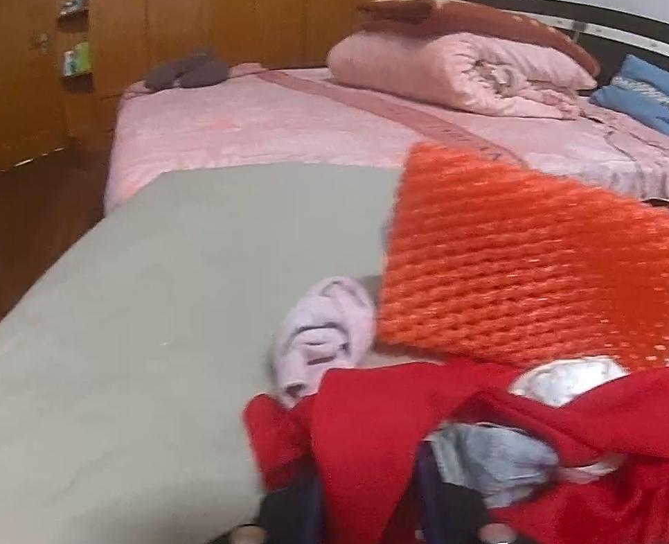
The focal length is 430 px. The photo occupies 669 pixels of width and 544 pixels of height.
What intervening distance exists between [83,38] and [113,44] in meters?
0.304

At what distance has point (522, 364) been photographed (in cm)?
17.8

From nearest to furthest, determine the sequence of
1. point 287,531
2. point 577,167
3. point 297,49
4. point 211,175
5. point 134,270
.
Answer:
point 287,531
point 134,270
point 211,175
point 577,167
point 297,49

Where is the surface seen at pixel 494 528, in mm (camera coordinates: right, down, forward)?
(32, 50, 69)

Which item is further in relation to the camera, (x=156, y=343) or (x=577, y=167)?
(x=577, y=167)

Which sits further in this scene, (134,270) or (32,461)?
(134,270)

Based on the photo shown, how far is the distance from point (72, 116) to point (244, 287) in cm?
325.7

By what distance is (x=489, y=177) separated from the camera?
15.2 cm

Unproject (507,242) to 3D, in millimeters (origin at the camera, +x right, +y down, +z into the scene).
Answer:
(66, -13, 156)

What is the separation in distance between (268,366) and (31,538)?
0.453 feet

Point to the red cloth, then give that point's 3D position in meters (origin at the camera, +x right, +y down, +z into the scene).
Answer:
(371, 484), at (0.009, 0.053, 0.096)

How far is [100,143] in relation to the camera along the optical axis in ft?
8.945

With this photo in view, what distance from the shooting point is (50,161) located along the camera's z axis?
2644 millimetres

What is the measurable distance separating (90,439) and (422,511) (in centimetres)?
15.2

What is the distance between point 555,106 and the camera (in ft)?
3.804

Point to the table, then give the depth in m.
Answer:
(94, 394), 0.180 m

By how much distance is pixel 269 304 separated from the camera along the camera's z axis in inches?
9.41

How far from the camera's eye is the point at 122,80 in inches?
98.36

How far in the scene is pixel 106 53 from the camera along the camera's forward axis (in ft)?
7.682
